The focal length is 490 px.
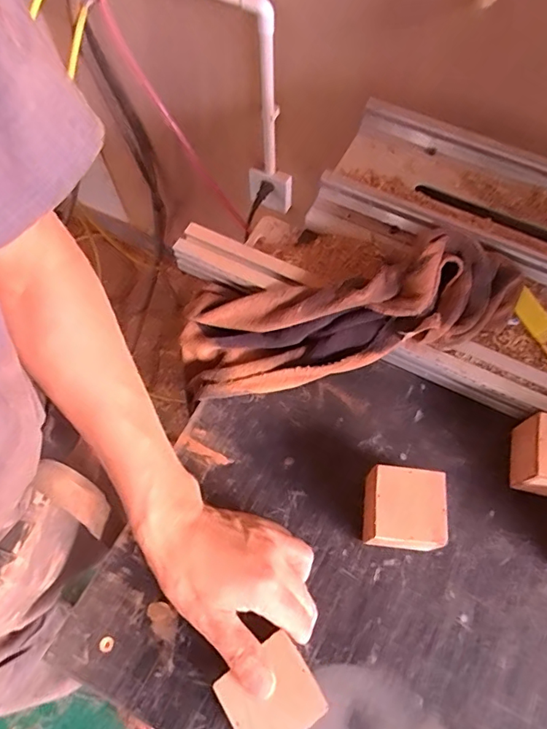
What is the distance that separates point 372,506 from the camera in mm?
408

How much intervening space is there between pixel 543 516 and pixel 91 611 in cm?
41.9

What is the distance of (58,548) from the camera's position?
44.9 cm

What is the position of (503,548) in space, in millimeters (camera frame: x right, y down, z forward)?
(214, 171, 444)

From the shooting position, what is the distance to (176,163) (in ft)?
3.495

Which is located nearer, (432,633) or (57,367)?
(57,367)

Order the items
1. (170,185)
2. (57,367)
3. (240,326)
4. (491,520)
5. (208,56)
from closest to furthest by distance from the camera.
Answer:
(57,367)
(491,520)
(240,326)
(208,56)
(170,185)

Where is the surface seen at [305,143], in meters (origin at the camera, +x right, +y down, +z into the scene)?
(0.058, -0.398, 0.863)

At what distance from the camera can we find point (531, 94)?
621 millimetres

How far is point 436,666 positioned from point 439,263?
0.354 m

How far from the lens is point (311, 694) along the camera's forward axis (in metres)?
0.350

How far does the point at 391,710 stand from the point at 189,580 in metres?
0.205

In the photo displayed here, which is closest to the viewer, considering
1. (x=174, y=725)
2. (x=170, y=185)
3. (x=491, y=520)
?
(x=174, y=725)

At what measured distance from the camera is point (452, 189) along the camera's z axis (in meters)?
0.584

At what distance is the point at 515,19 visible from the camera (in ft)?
1.720

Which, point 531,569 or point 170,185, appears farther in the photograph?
point 170,185

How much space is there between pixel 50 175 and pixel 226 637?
326 mm

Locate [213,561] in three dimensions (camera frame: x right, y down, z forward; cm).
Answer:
(-4.3, 14.2, 35.9)

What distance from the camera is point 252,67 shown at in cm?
80.2

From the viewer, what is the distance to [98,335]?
36.0 centimetres

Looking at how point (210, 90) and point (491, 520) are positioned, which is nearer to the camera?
point (491, 520)

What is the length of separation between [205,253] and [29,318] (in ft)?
0.723

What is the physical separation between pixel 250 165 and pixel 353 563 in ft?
2.551
